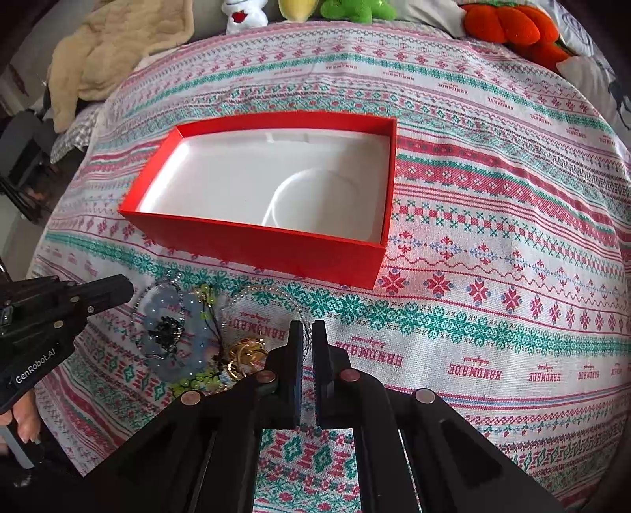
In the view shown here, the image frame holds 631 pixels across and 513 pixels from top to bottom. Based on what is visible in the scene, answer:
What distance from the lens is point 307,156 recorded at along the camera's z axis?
14.6cm

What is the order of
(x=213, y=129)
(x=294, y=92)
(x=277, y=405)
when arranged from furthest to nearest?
(x=294, y=92)
(x=213, y=129)
(x=277, y=405)

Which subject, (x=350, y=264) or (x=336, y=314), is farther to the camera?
(x=336, y=314)

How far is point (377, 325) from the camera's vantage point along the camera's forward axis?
0.424 ft

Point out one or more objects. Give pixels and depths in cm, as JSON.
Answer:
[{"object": "red box", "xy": [252, 245], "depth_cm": 12.5}]

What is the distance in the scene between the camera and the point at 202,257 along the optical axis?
170 millimetres

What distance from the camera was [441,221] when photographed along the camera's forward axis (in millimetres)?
153

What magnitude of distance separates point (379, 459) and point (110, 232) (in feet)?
0.90

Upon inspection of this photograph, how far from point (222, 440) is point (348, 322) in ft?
0.32

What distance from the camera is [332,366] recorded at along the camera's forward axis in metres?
0.08

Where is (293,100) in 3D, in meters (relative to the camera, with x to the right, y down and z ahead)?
(-0.016, -0.170, 0.205)

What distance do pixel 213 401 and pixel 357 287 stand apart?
102mm

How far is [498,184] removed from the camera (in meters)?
0.15

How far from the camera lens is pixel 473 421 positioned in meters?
0.10

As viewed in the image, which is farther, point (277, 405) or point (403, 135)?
point (403, 135)

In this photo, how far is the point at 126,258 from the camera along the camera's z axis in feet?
0.57

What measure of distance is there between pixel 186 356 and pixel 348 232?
5.26 inches

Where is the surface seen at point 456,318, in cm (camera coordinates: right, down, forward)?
(8.8, 3.1, 12.4)
